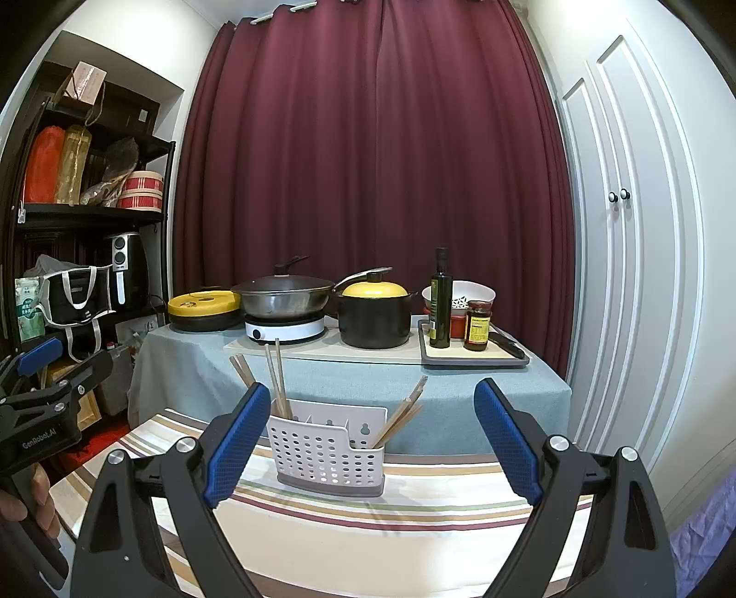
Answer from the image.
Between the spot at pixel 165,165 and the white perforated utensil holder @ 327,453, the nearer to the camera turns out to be the white perforated utensil holder @ 327,453.
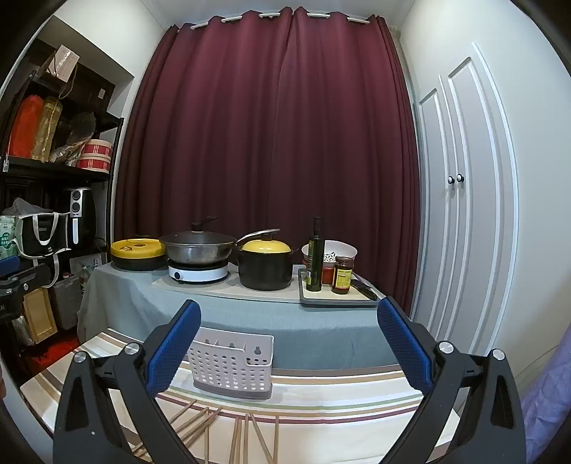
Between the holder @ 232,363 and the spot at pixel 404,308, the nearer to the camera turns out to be the holder @ 232,363.
